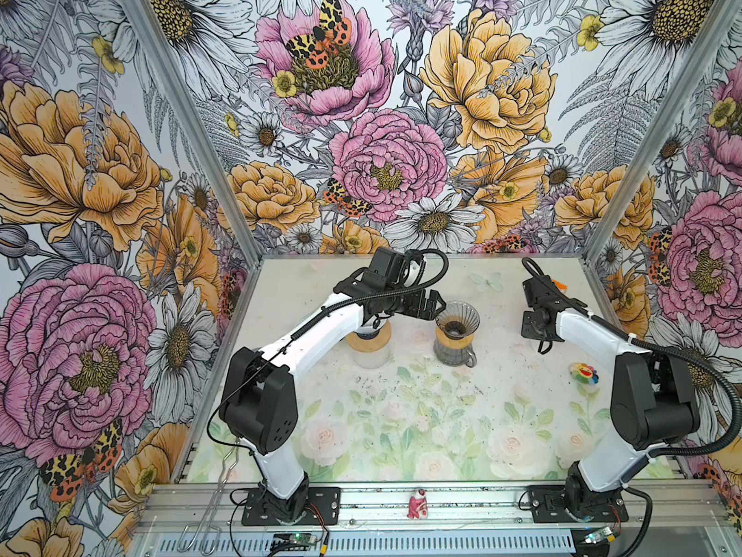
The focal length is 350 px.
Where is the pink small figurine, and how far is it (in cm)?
(418, 505), 71.8 cm
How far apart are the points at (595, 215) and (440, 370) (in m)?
0.73
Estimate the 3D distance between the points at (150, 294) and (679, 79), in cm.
130.7
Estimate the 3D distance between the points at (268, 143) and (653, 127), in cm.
102.1
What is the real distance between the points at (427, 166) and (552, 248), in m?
0.57
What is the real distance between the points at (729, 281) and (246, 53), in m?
1.17
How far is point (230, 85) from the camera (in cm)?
84.9
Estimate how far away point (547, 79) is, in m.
0.85
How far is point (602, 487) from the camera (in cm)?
62.5
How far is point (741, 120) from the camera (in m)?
0.71
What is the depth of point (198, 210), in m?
0.95
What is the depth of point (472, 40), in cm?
79.1
